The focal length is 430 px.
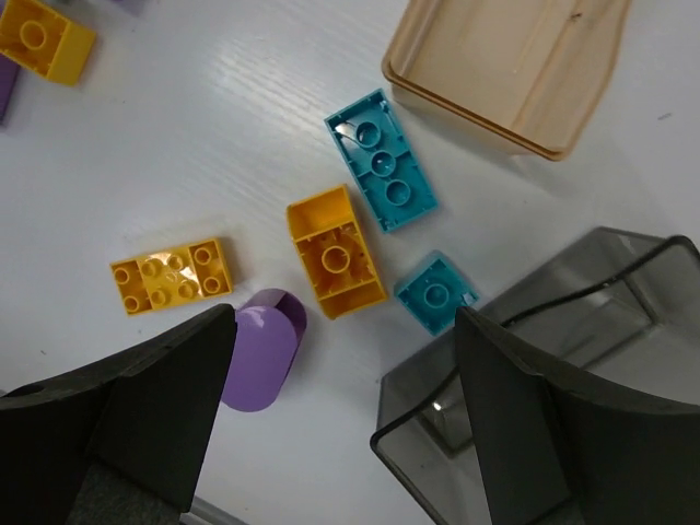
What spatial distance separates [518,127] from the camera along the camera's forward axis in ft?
0.73

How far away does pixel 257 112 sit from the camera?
0.23 metres

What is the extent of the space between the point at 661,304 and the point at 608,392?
0.656 feet

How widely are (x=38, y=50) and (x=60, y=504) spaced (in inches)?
9.09

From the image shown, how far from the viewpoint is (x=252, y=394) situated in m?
0.23

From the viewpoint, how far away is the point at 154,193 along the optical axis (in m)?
0.24

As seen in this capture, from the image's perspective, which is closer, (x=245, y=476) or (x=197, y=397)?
(x=197, y=397)

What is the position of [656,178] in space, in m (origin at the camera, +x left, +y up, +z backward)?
(-0.156, 0.042, -0.223)

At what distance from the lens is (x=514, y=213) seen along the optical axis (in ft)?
0.76

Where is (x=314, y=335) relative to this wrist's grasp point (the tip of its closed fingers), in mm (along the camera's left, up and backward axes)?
(21, -25, -104)

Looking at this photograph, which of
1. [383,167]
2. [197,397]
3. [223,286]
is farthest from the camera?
[223,286]

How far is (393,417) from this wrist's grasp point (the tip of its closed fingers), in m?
0.07

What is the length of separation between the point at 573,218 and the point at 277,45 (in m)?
0.18

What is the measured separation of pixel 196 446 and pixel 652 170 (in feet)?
0.80

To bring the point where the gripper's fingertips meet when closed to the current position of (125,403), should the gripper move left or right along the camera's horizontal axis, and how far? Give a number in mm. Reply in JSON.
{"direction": "left", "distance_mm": 38}

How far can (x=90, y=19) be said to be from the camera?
22.3cm

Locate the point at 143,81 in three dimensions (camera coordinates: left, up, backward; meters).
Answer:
(0.116, 0.095, -0.228)

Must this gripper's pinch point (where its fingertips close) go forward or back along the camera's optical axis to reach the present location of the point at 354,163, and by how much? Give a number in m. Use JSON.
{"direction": "forward", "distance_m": 0.065}

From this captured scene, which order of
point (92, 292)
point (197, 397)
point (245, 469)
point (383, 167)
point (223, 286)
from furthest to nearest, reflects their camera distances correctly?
point (245, 469)
point (92, 292)
point (223, 286)
point (383, 167)
point (197, 397)

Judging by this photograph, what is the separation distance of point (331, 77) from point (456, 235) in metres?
0.11

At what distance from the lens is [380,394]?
0.805 feet

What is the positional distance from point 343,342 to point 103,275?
0.488ft

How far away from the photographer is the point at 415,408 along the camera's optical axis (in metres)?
0.19

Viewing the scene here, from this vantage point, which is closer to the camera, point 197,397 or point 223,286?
point 197,397

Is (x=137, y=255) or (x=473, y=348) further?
(x=137, y=255)

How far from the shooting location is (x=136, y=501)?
85 mm

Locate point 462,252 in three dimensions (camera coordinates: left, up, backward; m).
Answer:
(-0.056, 0.004, -0.237)
